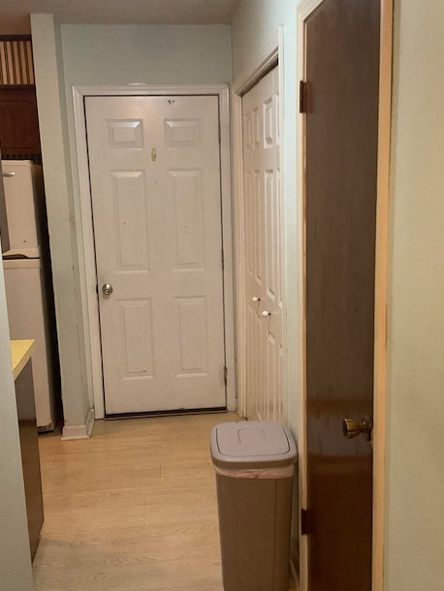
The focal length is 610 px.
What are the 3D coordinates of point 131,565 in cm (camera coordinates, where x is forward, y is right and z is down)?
(247, -37, 111)

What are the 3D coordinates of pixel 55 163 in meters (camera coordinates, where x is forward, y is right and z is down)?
(3.52, -0.94, -0.75)

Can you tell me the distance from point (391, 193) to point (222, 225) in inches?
104

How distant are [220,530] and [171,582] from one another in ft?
1.22

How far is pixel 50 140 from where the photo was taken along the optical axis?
348 centimetres

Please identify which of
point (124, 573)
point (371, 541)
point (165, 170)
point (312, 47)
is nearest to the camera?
point (371, 541)

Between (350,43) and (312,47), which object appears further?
(312,47)

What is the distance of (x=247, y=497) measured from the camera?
212 cm

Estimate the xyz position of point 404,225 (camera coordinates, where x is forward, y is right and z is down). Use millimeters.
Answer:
(1221, 365, -140)

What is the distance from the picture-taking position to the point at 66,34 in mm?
3565

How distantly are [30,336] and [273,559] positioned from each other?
213cm

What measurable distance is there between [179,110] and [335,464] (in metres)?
2.61

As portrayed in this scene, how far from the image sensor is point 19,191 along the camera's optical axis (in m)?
3.57

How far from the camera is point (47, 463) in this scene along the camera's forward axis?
3.42 m

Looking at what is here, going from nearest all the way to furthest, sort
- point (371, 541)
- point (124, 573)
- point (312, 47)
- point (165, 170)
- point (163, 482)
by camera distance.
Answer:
point (371, 541) → point (312, 47) → point (124, 573) → point (163, 482) → point (165, 170)

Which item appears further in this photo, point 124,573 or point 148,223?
point 148,223

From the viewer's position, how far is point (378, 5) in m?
1.30

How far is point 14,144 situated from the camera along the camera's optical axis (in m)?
4.10

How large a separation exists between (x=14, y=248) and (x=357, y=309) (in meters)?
2.66

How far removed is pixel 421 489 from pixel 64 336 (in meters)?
2.83

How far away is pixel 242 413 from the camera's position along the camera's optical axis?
12.8ft

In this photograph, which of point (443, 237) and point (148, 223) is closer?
point (443, 237)

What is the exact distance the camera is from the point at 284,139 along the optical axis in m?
2.24
